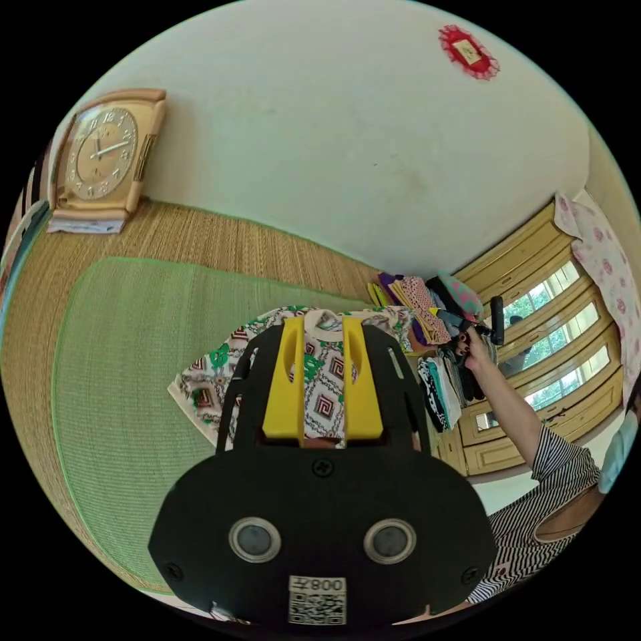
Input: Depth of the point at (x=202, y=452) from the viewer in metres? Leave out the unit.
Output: 0.268
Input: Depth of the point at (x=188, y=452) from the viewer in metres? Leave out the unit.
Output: 0.253
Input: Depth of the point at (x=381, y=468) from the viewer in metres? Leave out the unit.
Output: 0.046
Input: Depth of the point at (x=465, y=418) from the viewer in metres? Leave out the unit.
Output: 1.210
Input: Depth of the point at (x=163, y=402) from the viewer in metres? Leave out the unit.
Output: 0.269
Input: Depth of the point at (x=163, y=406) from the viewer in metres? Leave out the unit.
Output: 0.267
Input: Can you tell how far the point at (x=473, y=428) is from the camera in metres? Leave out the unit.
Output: 1.128
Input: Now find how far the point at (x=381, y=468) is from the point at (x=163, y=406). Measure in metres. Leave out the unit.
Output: 0.411
